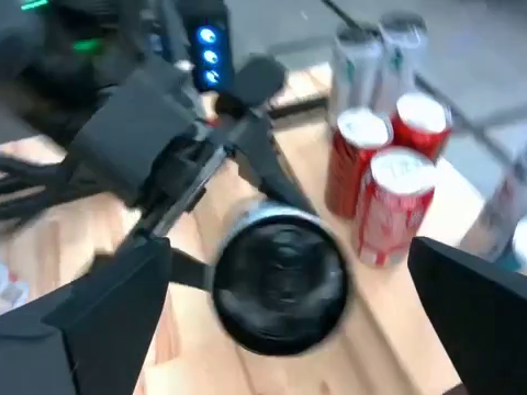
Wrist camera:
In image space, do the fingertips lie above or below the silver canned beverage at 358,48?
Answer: below
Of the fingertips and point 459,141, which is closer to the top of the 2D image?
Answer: point 459,141
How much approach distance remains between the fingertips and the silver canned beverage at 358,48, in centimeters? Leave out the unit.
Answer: 35.1
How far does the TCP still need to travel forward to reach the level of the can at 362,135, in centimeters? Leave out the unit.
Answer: 26.0
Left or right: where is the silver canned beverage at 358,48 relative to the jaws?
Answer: right
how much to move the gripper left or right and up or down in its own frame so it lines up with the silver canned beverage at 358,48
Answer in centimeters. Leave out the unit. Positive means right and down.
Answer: 9.8, -6.8
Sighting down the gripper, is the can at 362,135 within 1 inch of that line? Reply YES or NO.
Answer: NO
